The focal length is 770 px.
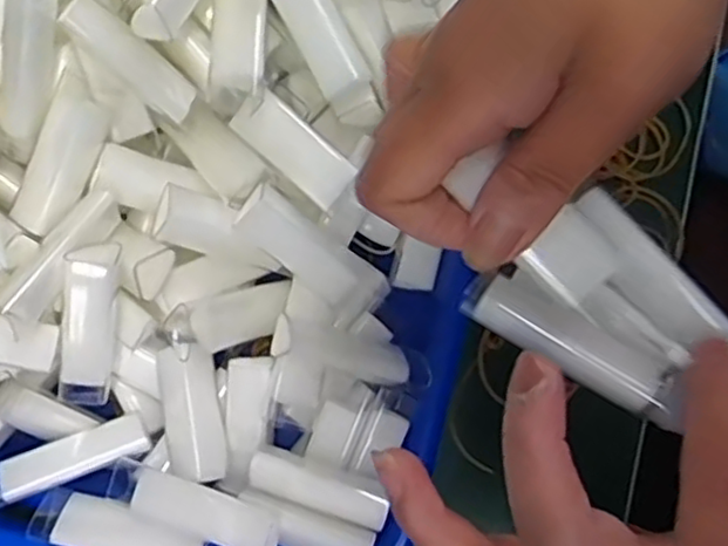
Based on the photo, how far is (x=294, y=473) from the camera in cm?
29.1

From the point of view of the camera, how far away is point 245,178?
0.32 meters

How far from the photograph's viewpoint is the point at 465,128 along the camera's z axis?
192 millimetres

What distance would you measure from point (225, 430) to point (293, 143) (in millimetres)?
119

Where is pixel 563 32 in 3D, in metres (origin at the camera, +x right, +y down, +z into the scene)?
(0.046, -0.055, 0.176)

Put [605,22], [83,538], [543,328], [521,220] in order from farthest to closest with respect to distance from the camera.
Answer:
[83,538] → [543,328] → [521,220] → [605,22]

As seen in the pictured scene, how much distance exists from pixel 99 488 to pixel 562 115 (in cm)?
22.8

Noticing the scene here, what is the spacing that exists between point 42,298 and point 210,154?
8.7cm

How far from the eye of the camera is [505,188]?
0.20 metres

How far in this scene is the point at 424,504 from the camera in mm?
194

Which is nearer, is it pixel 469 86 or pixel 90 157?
pixel 469 86

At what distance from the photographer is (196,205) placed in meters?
0.30

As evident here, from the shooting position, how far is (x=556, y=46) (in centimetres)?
17.8

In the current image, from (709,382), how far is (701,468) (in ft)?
0.08

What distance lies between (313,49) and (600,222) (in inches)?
5.38

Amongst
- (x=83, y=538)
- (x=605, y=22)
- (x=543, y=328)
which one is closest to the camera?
(x=605, y=22)

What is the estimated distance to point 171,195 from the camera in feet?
0.97

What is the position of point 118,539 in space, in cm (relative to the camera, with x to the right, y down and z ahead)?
(-9.2, 10.0, 28.6)

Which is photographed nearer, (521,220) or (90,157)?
(521,220)

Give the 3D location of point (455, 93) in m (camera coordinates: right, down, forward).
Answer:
(0.022, -0.044, 0.189)

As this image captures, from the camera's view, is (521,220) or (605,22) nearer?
(605,22)

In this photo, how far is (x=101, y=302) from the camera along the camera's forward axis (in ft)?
0.95

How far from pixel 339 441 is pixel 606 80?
7.17 inches
